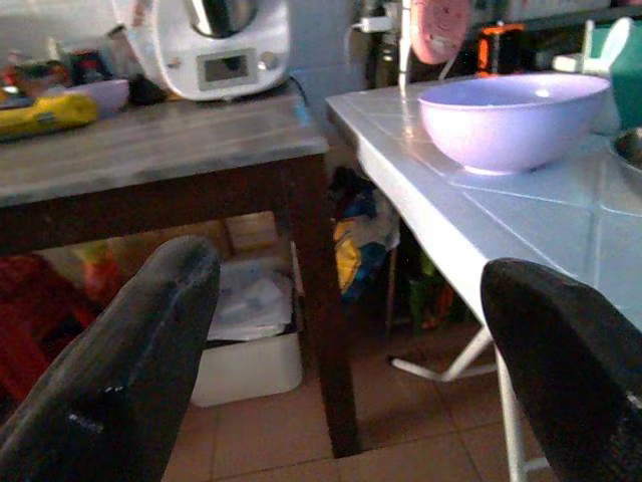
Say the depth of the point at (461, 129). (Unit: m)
0.321 metres
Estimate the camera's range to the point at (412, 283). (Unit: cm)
102.8 centimetres
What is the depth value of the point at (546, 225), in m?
0.258 metres
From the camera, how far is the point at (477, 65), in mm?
820 millimetres
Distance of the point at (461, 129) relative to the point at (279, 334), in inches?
28.3 inches
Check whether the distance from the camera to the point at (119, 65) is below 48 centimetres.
no
